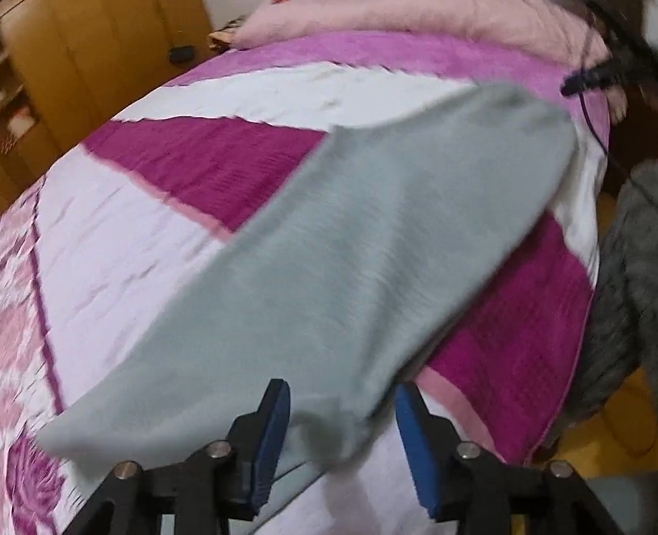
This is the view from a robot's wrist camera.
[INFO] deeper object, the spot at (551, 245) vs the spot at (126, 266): The spot at (126, 266)
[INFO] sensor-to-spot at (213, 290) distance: 22.0 cm
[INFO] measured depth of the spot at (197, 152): 41.6 cm
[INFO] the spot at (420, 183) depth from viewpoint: 25.5 cm
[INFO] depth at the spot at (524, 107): 33.4 cm
